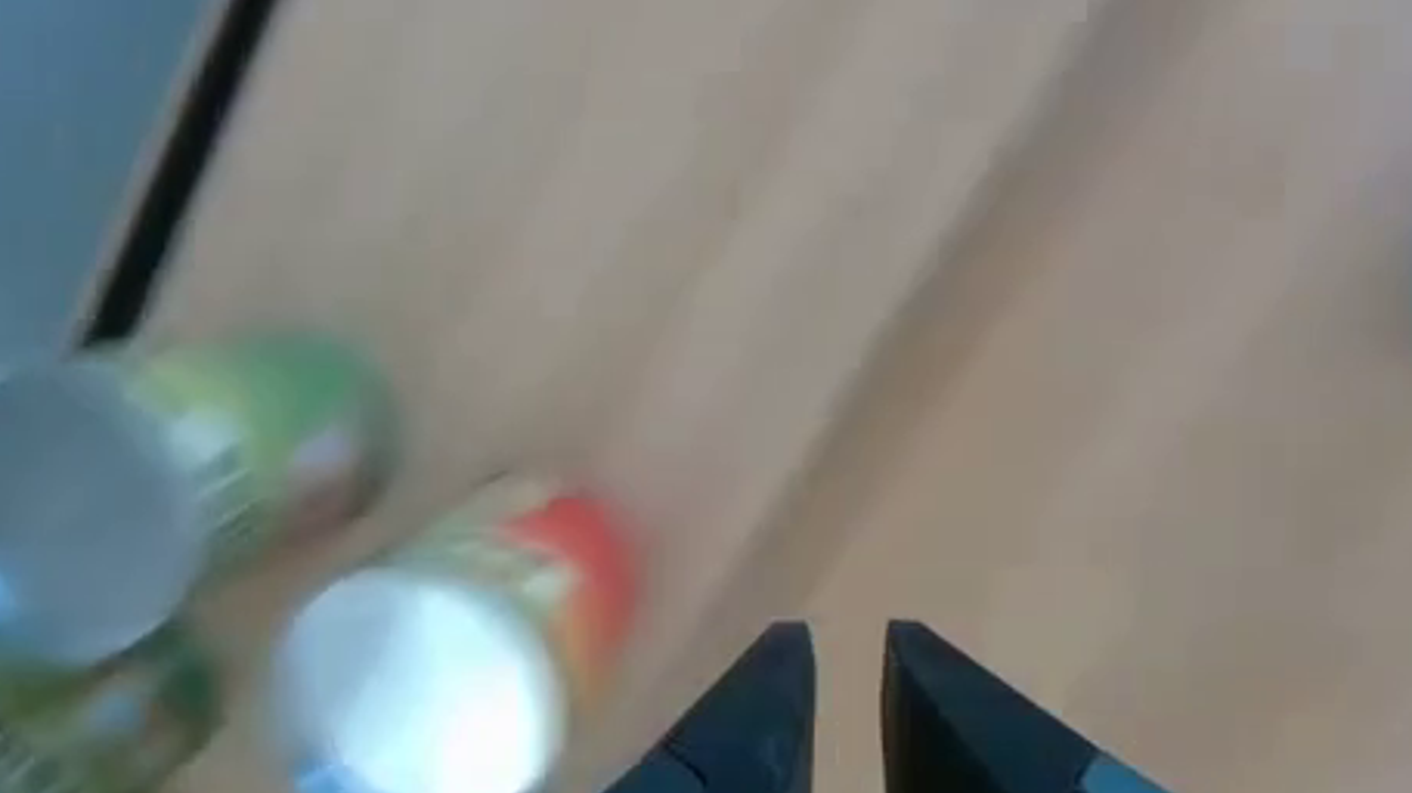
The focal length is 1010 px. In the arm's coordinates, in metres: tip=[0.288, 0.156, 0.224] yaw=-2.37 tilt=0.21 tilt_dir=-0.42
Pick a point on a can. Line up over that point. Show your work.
Can: at (116, 469)
Spot straight below the gripper: (838, 443)
Error right in the picture ≈ -0.157 m
Error up in the picture ≈ 0.009 m (as if seen from straight overhead; perspective puts the point's pixel below the landing spot)
Picture right, in the arm's axes = (cos(yaw), sin(yaw)) = (cos(-2.37), sin(-2.37)) = (-0.717, -0.697)
Picture up, in the arm's axes = (-sin(yaw), cos(yaw)) = (0.697, -0.717)
Move = error right × picture right + error up × picture up = -0.157 × (-0.717, -0.697) + 0.009 × (0.697, -0.717) = (0.119, 0.103) m
New position = tip + move = (0.288, 0.156) + (0.119, 0.103) = (0.407, 0.259) m
Length of the move = √(0.119² + 0.103²) = 0.157 m
Lined up to begin with (within 0.02 m)? 0.157 ≥ 0.02, so no
